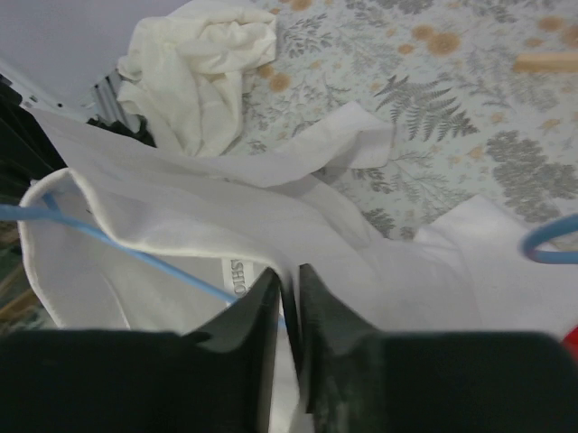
Could you tell me how far apart the cream garment at (x=203, y=54) and the spot at pixel (x=555, y=91) really are? Use a full sentence.
Answer: The cream garment at (x=203, y=54) and the spot at pixel (x=555, y=91) sit about 50.5 cm from each other.
How far off is the cream garment at (x=203, y=54) from whoever took this picture? Use a full sentence.
Answer: The cream garment at (x=203, y=54) sits 55.3 cm from the camera.
How much greater is the camera distance to the spot at pixel (x=201, y=125) than to the spot at pixel (x=501, y=137)? Use a full sentence.
Answer: The depth of the spot at pixel (x=201, y=125) exceeds that of the spot at pixel (x=501, y=137) by 12.1 cm.
Say whether the spot at pixel (x=24, y=145) sits closer to the lens than the spot at pixel (x=403, y=145) does.
Answer: yes
Depth of the spot at pixel (x=555, y=91) from the viewer? Use a full sentence.
Answer: In camera coordinates, the spot at pixel (x=555, y=91) has a depth of 46.3 cm.
